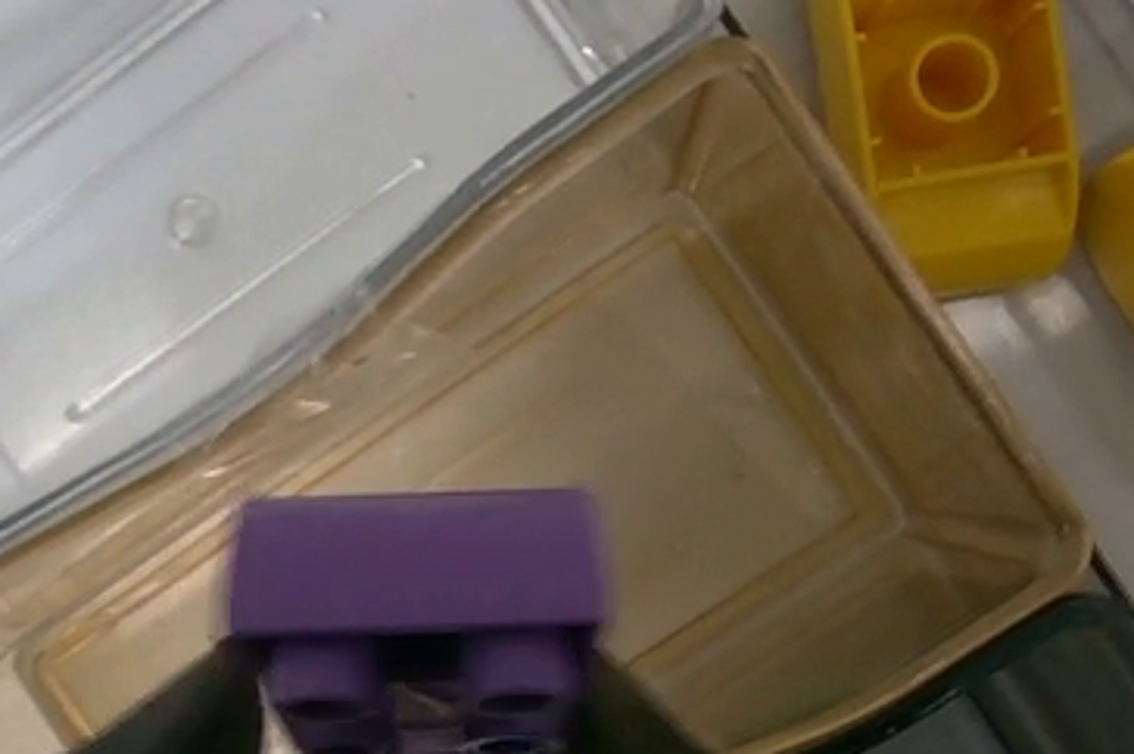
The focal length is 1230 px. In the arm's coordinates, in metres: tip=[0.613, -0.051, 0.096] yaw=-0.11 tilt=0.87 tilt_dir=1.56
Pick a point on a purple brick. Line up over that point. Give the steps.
Purple brick: at (419, 568)
Where the gripper would land: (409, 671)
Error right in the picture ≈ 0.004 m
Error up in the picture ≈ 0.015 m
Picture right, in the arm's axes = (cos(yaw), sin(yaw)) = (cos(-0.11), sin(-0.11)) = (0.994, -0.110)
Picture up, in the arm's axes = (-sin(yaw), cos(yaw)) = (0.110, 0.994)
Move = error right * picture right + error up * picture up = 0.004 * (0.994, -0.110) + 0.015 * (0.110, 0.994) = (0.006, 0.014) m
New position = tip + move = (0.613, -0.051) + (0.006, 0.014) = (0.619, -0.037) m
Length of the move = sqrt(0.006^2 + 0.014^2) = 0.015 m
Lined up already (within 0.02 m)? 0.015 < 0.02, so yes
